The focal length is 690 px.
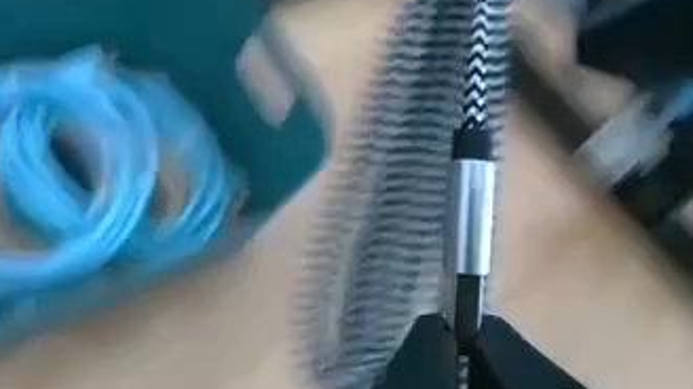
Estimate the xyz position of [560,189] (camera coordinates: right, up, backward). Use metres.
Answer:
(0.207, 0.005, -0.647)

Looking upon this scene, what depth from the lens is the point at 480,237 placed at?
0.107 meters

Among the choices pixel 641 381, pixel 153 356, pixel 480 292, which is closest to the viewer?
pixel 480 292

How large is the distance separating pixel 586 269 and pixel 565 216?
5.5cm

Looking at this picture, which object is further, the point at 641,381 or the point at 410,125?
the point at 641,381

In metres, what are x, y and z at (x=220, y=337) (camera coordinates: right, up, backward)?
(-0.081, -0.093, -0.450)

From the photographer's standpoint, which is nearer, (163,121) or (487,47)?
(487,47)

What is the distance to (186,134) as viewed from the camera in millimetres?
487

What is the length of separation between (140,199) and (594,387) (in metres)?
0.379

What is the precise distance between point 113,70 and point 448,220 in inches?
16.90

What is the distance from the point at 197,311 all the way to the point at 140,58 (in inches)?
7.47

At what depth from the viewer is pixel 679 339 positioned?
599 millimetres

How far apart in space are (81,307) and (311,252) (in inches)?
6.72

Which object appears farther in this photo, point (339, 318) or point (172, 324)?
point (172, 324)

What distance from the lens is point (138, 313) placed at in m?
0.438

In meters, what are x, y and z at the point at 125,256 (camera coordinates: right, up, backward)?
(-0.125, -0.036, -0.398)

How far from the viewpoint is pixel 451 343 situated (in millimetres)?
92

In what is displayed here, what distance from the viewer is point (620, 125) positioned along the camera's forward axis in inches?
27.45

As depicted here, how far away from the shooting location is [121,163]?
1.302 ft

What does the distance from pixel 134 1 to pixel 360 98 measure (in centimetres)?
21.5

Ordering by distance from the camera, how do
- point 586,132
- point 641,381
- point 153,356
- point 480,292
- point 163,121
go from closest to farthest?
point 480,292 < point 153,356 < point 163,121 < point 641,381 < point 586,132

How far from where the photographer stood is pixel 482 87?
0.115 m

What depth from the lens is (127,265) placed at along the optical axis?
39.9 cm
